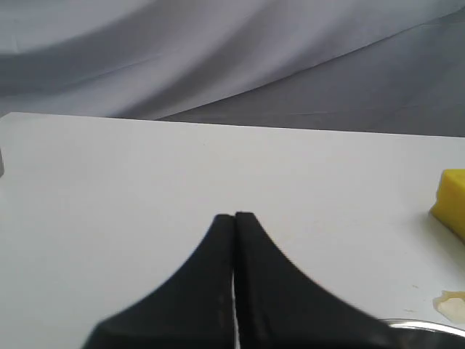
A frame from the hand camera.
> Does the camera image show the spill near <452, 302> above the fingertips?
No.
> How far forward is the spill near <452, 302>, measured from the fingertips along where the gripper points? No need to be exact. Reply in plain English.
Approx. 0.17 meters.
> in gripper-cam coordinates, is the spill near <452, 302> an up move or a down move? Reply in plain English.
Down, toward the spill near <452, 302>.
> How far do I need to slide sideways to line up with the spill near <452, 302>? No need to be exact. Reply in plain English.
My estimate is 0.20 meters to the right.
